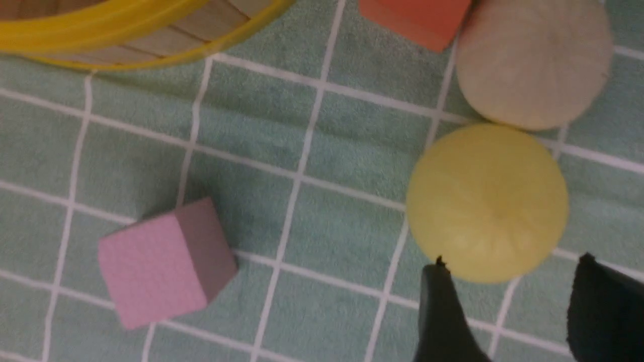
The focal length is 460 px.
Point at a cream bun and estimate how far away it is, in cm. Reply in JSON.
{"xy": [533, 61], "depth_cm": 14.5}
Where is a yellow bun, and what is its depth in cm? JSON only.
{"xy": [487, 200], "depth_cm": 14.9}
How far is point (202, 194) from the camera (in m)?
0.202
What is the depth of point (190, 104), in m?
0.196
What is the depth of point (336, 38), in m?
0.183
